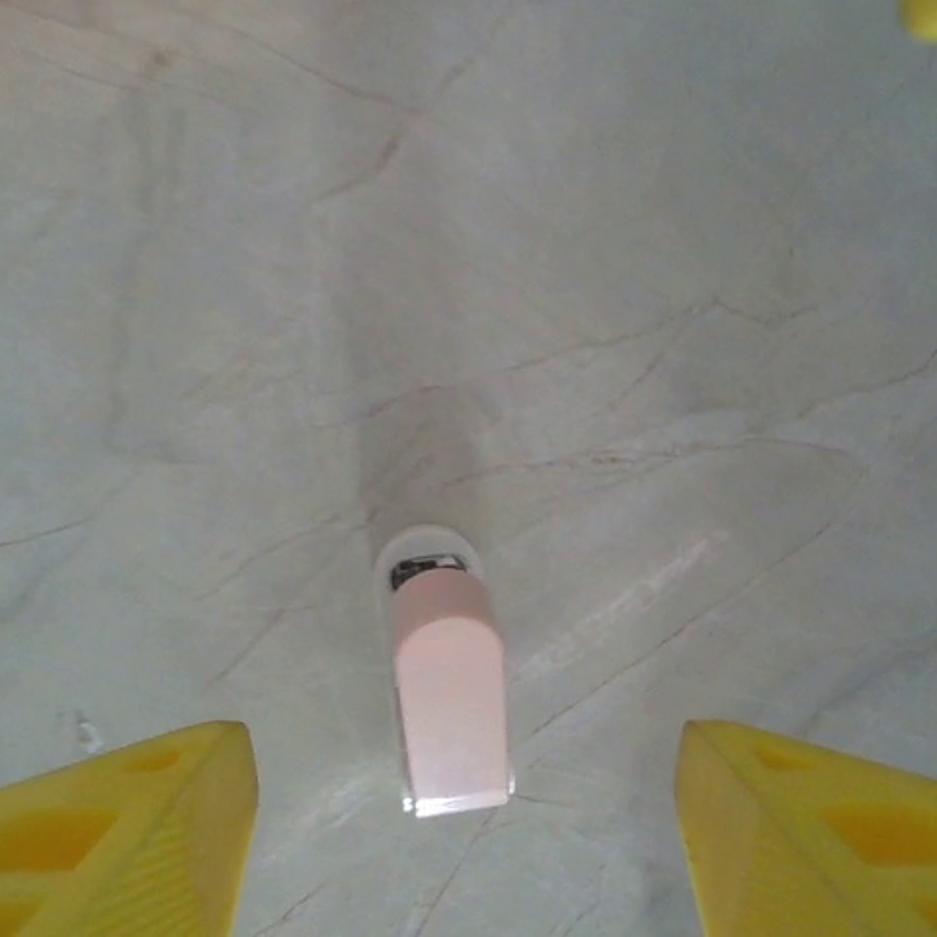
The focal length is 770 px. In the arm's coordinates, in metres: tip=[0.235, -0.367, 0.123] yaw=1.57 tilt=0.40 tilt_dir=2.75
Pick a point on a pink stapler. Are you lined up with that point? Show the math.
Pink stapler: at (428, 574)
Going straight down, the gripper lands at: (416, 628)
Gap right in the picture: about 0.004 m
Gap up in the picture: about 0.008 m
Picture right, in the arm's axes = (cos(yaw), sin(yaw)) = (cos(1.57), sin(1.57)) = (0.001, 1.000)
Picture up, in the arm's axes = (-sin(yaw), cos(yaw)) = (-1.000, 0.001)
Move = gap right * picture right + gap up * picture up = 0.004 * (0.001, 1.000) + 0.008 * (-1.000, 0.001) = (-0.008, 0.004) m
Target = tip + move = (0.235, -0.367) + (-0.008, 0.004) = (0.227, -0.363) m
Length of the move = sqrt((-0.008)^2 + 0.004^2) = 0.009 m
Lined up (within 0.02 m)? 0.009 < 0.02, so yes
